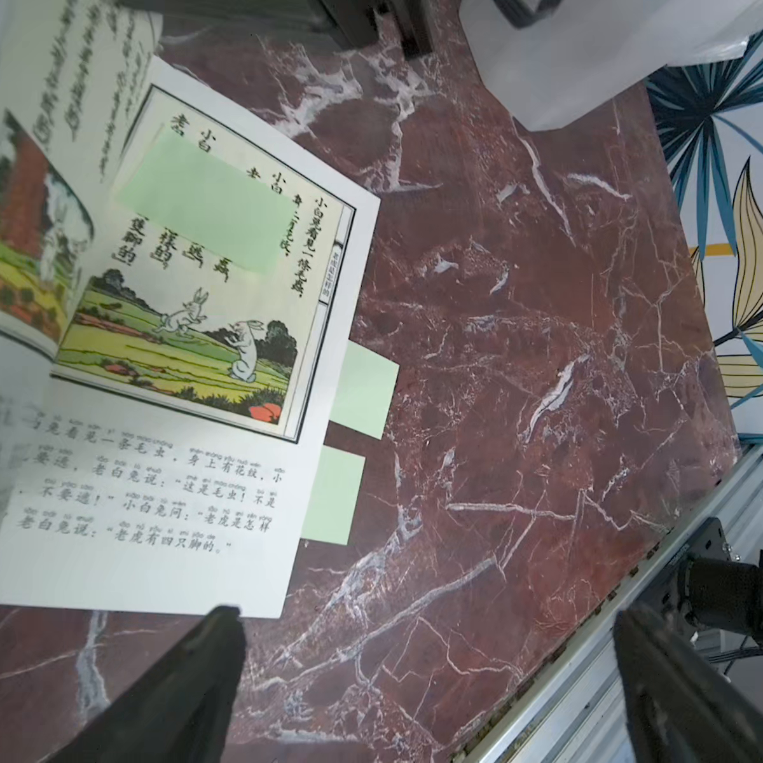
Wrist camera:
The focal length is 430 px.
- Suppose a toy car drives from the pale green paper sticky note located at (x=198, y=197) straight to the photo's left side. Does it have to cross the middle of the photo?
- no
- Hooking the pale green paper sticky note and towing it leftward across the picture would take it which way, away from the centre or toward the centre?
- away from the centre
